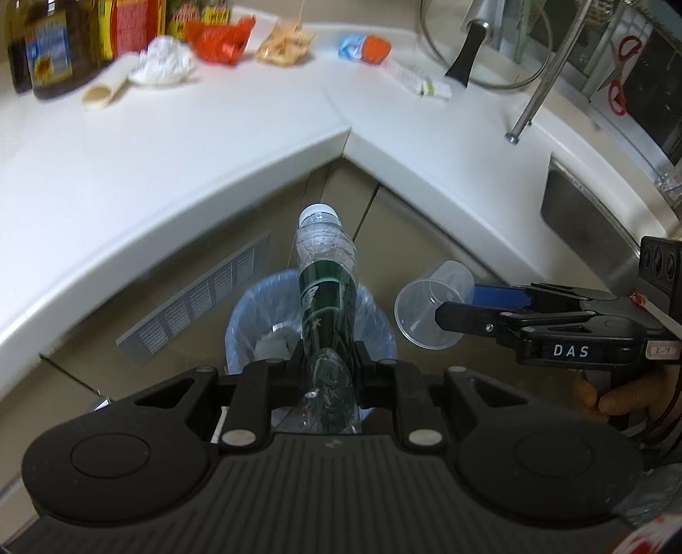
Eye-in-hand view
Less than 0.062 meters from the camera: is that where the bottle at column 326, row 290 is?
no

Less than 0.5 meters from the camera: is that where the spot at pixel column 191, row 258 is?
yes

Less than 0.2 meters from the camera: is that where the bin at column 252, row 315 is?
no

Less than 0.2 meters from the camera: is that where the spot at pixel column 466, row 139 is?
no

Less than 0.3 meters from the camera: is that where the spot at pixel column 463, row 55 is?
no

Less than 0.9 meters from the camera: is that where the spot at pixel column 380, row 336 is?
yes

